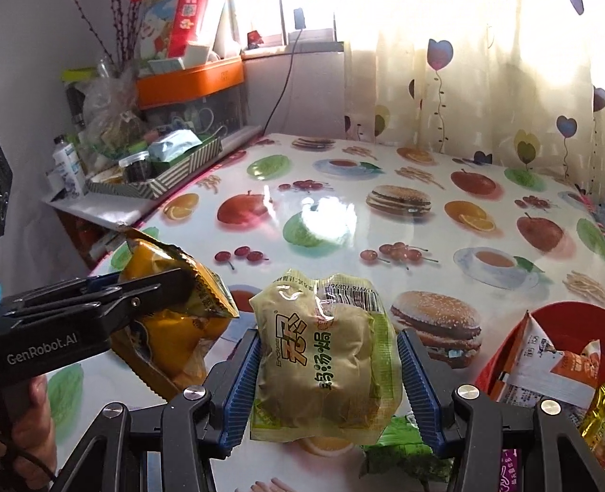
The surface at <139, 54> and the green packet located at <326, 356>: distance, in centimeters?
84cm.
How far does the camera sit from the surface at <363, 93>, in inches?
22in.
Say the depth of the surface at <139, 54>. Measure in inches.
22in.
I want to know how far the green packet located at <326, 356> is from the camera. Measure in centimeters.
10cm.
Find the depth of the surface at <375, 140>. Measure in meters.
0.57m.
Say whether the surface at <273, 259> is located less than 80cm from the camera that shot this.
Yep.
